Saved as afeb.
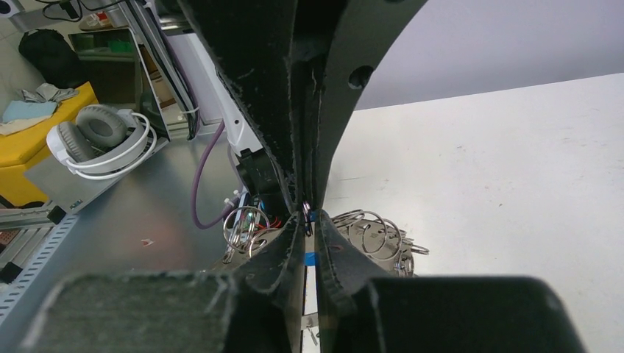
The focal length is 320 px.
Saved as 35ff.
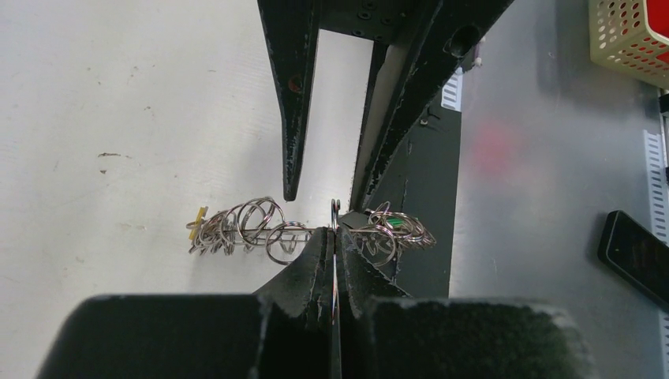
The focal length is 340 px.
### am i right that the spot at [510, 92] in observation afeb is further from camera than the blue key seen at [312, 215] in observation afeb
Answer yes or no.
Yes.

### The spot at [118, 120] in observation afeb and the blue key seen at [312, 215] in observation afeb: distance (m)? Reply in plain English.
Somewhere around 0.740 m.

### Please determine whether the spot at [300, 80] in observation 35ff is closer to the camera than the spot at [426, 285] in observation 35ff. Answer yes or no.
Yes.

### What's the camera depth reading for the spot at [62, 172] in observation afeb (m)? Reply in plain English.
The spot at [62, 172] in observation afeb sits about 0.692 m away.

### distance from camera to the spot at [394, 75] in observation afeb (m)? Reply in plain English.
0.717 m.

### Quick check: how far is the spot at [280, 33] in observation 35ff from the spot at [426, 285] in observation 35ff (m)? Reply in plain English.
I get 0.327 m.

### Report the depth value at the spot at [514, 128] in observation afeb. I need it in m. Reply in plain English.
The depth is 0.549 m.

